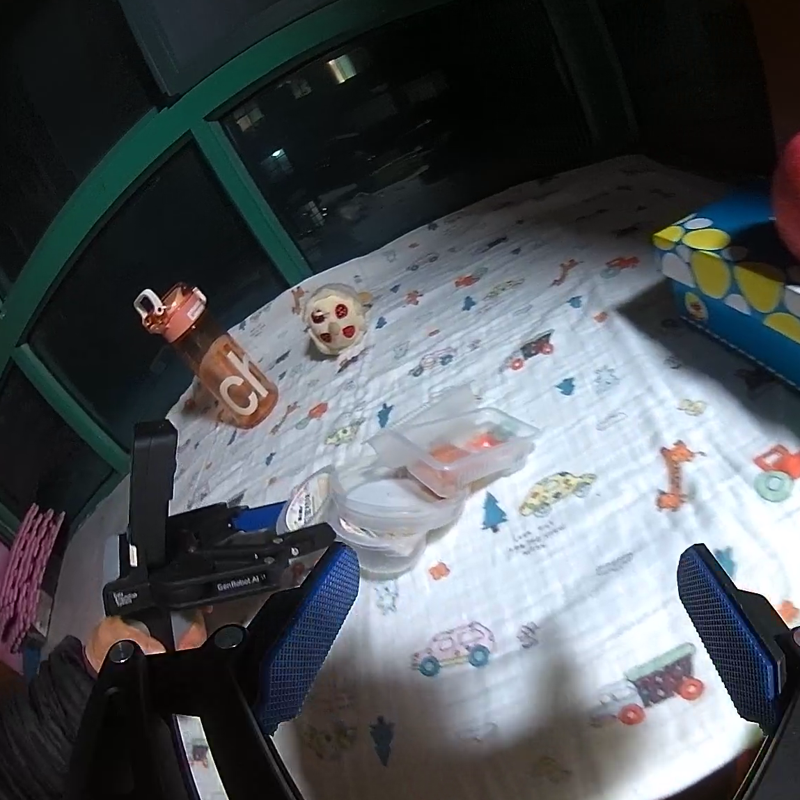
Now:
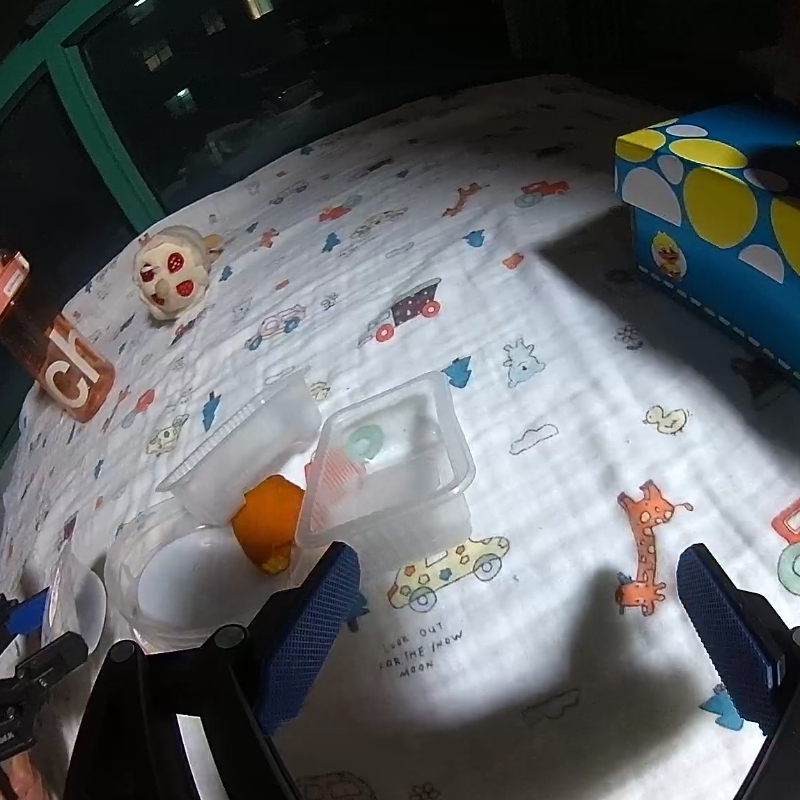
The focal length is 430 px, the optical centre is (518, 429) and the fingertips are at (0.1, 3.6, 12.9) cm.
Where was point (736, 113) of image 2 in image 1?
[736, 200]
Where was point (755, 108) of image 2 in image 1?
[751, 191]
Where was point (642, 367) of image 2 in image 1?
[678, 378]
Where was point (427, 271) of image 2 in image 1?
[544, 325]
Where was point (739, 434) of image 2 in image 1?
[738, 413]
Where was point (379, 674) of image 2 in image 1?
[510, 555]
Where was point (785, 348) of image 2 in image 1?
[765, 357]
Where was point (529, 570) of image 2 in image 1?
[606, 490]
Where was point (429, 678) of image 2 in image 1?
[542, 553]
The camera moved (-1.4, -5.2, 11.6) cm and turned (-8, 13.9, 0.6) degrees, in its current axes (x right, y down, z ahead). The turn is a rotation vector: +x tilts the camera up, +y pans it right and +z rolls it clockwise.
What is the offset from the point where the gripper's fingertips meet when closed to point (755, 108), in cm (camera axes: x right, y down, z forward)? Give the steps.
In image 1: (751, 191)
Lens distortion: too large to triangulate
Depth ~ 16.3 cm
Right of the camera ~ 13.4 cm
Down from the camera ~ -18.1 cm
Offset = (right, down, depth) - fingertips = (13.4, -18.1, 16.3) - (0.1, 3.6, 12.9) = (13.3, -21.7, 3.4) cm
Is that point where the fingertips would close? no
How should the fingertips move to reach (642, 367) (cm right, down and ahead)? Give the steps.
In image 1: (678, 378)
Lens distortion: too large to triangulate
Depth ~ 18.7 cm
Right of the camera ~ 5.6 cm
Down from the camera ~ -2.8 cm
Offset = (right, down, depth) - fingertips = (5.6, -2.8, 18.7) - (0.1, 3.6, 12.9) = (5.5, -6.4, 5.8) cm
Is that point where the fingertips would close? no
